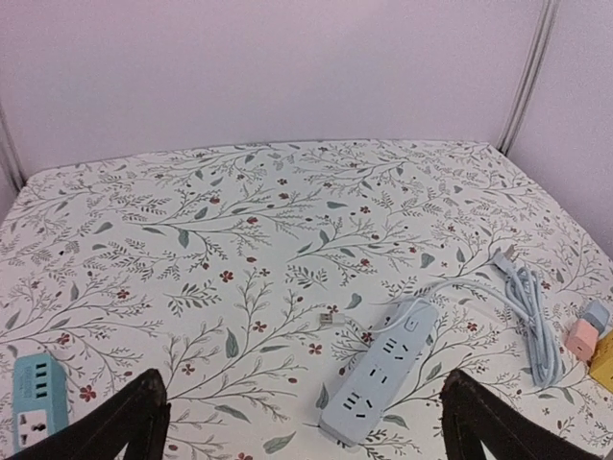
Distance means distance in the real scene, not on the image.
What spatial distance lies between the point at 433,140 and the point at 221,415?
28.41 inches

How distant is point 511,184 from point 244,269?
599 millimetres

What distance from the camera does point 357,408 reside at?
0.816 ft

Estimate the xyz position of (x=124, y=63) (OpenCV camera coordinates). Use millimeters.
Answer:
(-308, -281, 447)

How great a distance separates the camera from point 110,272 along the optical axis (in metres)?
0.36

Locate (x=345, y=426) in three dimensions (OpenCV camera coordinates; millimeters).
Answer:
(32, 162, 236)

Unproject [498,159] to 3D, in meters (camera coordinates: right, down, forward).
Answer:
(0.480, -0.174, 0.713)

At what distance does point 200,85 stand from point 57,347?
46.5 centimetres

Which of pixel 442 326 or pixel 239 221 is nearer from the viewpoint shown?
pixel 442 326

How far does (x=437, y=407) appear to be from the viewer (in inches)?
10.83

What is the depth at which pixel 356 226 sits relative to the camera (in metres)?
0.47

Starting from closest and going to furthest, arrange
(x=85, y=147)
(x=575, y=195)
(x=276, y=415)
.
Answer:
(x=276, y=415)
(x=85, y=147)
(x=575, y=195)

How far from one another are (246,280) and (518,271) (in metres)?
0.37

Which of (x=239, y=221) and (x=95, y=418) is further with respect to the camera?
(x=239, y=221)

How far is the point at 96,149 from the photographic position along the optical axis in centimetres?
53.1

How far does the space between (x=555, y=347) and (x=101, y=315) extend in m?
0.52

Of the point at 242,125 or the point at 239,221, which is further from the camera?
the point at 242,125

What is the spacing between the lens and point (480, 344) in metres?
0.33

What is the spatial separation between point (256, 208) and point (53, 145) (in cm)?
43.8

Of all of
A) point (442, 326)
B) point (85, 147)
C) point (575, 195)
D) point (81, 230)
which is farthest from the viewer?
point (575, 195)

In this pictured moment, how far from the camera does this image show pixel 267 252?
0.41 meters

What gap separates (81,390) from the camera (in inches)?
9.63

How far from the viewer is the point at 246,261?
399 mm
